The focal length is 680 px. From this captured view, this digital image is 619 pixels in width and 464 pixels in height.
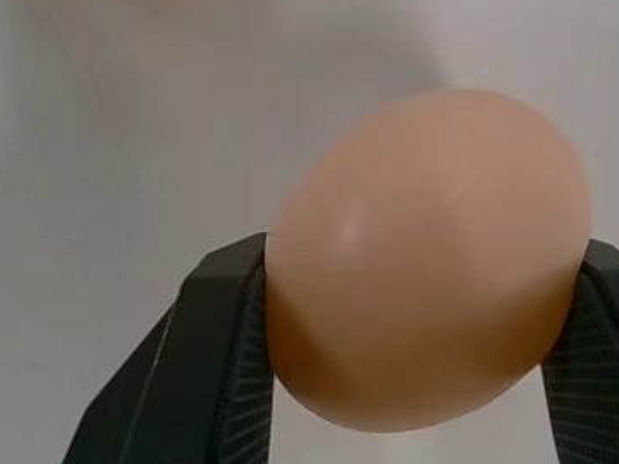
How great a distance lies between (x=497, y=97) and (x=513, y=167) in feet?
0.037

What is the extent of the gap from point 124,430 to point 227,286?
0.060ft

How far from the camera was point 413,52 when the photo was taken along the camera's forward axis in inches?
4.67

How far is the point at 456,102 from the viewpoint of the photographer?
79 millimetres

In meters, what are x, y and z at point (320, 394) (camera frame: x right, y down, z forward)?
(0.001, 0.019, 0.080)

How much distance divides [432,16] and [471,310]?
0.066m

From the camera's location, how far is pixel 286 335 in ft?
0.263

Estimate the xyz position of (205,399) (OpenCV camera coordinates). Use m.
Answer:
(-0.009, 0.015, 0.065)

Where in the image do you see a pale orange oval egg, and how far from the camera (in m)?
(429,258), 0.073 m

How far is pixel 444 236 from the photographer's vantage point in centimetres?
7.3

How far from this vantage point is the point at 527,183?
7.5 cm

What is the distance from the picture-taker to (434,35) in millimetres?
119

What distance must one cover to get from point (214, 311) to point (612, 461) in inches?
1.70

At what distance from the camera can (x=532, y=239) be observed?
0.075 meters

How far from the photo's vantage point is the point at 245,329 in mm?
71
